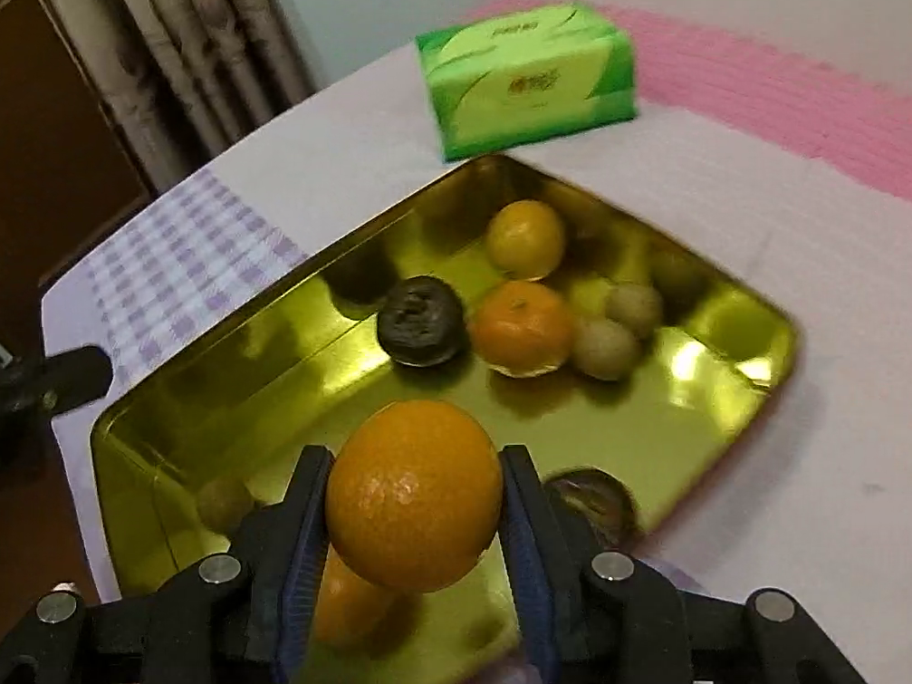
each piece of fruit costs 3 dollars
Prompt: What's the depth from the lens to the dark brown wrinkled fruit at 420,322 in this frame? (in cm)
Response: 23.7 cm

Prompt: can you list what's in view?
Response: gripper, fruit, shiny tray, green pack, cloths, curtain

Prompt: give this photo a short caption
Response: robot gripper picking up an orange

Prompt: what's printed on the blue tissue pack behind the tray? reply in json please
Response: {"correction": "the pack is green, not blue", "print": "a small logo with some writing, too blurry to read"}

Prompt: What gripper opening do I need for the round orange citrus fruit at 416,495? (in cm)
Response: 3.3 cm

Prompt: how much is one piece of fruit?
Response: 3 dollars

